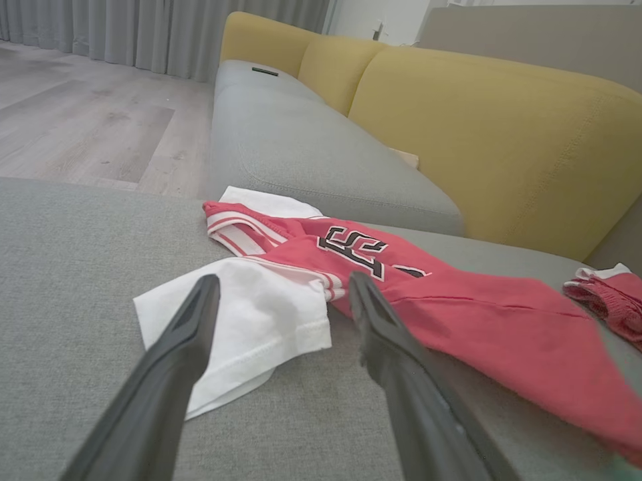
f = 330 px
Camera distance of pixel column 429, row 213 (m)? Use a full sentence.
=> The estimated depth of pixel column 429, row 213 from the camera is 0.757m.
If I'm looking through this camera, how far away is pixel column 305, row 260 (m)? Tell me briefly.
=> Pixel column 305, row 260 lies at roughly 0.271m from the camera.
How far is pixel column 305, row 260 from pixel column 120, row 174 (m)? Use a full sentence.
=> The vector from pixel column 305, row 260 to pixel column 120, row 174 has a length of 1.173m.
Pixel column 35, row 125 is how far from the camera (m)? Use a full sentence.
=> From where the picture was taken, pixel column 35, row 125 is about 1.283m away.
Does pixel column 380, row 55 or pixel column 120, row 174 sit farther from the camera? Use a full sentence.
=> Out of pixel column 380, row 55 and pixel column 120, row 174, the one further from the camera is pixel column 380, row 55.
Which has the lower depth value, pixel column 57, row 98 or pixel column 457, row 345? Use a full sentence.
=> Comparing how far pixel column 57, row 98 and pixel column 457, row 345 are from the camera, the nearer is pixel column 457, row 345.
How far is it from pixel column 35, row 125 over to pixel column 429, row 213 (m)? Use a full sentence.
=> The straight-line distance between pixel column 35, row 125 and pixel column 429, row 213 is 1.636m.
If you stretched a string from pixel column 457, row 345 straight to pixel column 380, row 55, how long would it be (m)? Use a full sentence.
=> A string stretched from pixel column 457, row 345 to pixel column 380, row 55 would measure 1.540m.
